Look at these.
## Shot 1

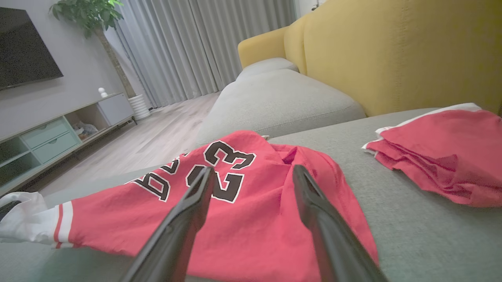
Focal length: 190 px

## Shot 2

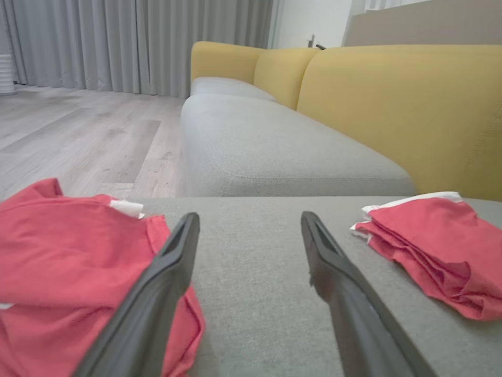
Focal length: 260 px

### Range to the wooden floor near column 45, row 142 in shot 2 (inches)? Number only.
56.5

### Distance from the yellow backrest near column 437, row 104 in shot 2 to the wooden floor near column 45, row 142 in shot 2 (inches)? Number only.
72.4

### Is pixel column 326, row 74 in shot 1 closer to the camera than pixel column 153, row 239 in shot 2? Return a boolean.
false

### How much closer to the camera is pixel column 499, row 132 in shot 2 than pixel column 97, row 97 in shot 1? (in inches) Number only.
82.3

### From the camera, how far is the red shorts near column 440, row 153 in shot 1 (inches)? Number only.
7.2

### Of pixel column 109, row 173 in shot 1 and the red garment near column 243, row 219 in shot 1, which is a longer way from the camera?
pixel column 109, row 173 in shot 1

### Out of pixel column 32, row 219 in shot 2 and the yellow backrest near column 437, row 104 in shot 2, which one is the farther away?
yellow backrest near column 437, row 104 in shot 2

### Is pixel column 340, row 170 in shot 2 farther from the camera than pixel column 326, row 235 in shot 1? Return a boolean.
true

